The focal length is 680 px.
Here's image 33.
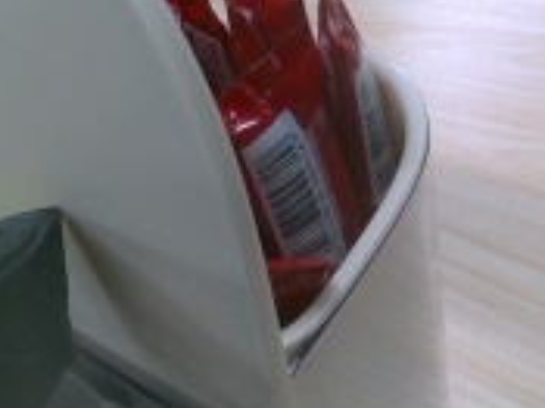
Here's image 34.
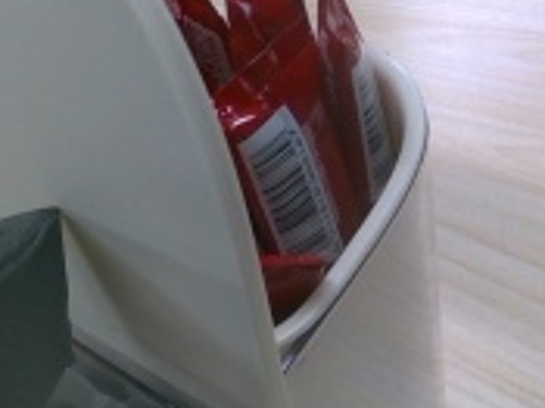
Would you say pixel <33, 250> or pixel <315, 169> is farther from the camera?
pixel <315, 169>
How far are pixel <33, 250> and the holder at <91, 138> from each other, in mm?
15
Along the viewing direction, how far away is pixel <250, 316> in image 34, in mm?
84
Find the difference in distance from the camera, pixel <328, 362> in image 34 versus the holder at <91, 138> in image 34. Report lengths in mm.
22
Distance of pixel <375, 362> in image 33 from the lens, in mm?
121
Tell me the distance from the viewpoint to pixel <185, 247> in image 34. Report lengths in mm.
85
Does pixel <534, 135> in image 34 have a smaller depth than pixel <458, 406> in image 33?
no
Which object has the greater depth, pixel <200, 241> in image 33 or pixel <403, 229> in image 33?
pixel <403, 229> in image 33
